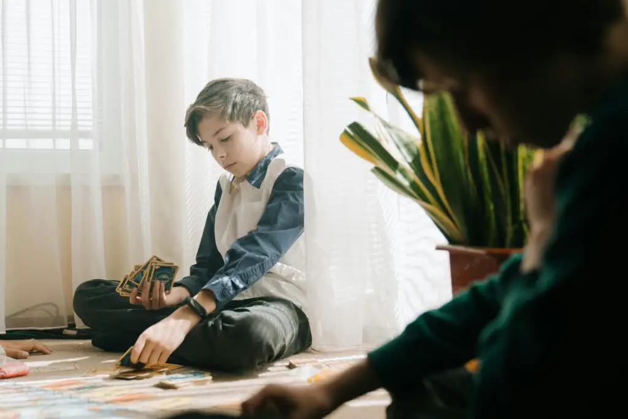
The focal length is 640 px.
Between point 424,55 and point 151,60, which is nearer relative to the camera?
point 424,55

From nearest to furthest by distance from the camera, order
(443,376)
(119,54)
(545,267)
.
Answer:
1. (545,267)
2. (443,376)
3. (119,54)

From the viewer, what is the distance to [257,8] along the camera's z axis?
1992 millimetres

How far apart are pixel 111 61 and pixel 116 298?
2.69 feet

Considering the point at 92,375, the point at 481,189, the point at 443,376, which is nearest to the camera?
the point at 443,376

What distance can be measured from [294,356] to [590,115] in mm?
1301

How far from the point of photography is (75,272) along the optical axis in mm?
2062

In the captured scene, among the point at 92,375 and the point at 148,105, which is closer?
the point at 92,375

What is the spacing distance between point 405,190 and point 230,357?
2.13ft

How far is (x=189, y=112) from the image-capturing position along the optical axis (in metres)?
1.76

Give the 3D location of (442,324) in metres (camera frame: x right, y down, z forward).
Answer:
(0.13, 0.12, 0.64)

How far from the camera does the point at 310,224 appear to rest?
169 centimetres

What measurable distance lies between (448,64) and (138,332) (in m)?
1.43

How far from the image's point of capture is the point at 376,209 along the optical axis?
172 centimetres

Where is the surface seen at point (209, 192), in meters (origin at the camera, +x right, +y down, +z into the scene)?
(-0.34, -0.06, 2.09)

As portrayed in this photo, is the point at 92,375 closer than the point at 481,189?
No

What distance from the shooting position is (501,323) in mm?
424

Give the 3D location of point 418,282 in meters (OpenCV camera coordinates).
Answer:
(0.27, 0.19, 1.66)

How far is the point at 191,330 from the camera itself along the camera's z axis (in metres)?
1.48

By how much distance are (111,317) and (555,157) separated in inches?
58.7

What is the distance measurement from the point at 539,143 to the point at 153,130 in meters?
1.81

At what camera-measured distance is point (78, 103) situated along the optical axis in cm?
213

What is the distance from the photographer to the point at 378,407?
3.68ft
